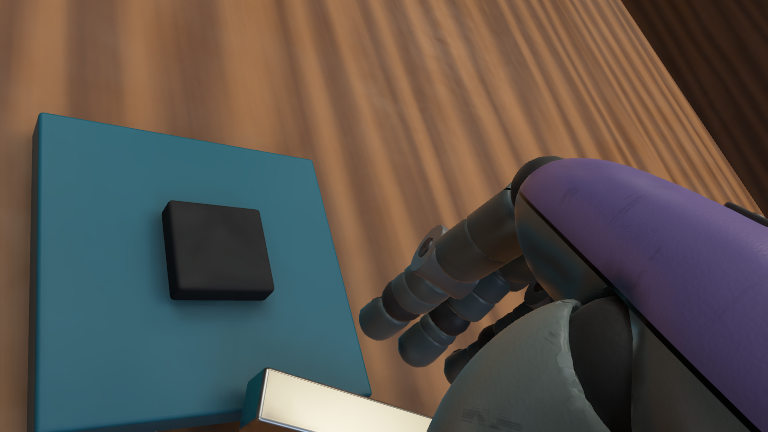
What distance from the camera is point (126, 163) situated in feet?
0.884

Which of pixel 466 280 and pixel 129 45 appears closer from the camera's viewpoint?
pixel 466 280

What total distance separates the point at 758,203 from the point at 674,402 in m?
1.890

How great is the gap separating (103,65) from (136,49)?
0.026m

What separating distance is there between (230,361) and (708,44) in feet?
6.470

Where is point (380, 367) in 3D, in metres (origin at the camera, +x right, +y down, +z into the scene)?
(-0.002, 0.080, 0.313)

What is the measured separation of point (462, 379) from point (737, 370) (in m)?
0.039

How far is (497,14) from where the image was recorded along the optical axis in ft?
2.276

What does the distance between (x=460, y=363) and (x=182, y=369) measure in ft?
0.370

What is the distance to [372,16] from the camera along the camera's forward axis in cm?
51.6

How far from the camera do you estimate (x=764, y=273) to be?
6.7cm

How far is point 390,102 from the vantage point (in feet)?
1.504

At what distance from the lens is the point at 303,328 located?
27.6cm

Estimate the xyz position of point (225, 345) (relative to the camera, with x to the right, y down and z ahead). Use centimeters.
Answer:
(-6.7, 5.5, 24.9)

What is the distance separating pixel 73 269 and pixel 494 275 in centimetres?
16.2

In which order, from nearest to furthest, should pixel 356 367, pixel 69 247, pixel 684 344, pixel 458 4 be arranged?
pixel 684 344 < pixel 69 247 < pixel 356 367 < pixel 458 4

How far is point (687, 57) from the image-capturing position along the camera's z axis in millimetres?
1852

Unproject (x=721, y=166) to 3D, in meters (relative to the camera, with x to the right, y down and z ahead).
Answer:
(0.509, -0.075, 0.891)

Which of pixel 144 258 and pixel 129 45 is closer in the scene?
pixel 144 258

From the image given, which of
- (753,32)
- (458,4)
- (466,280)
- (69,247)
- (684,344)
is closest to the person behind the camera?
(684,344)

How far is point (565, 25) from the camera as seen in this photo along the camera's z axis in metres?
0.822

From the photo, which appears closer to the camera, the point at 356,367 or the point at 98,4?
the point at 356,367

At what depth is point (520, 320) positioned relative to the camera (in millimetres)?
89
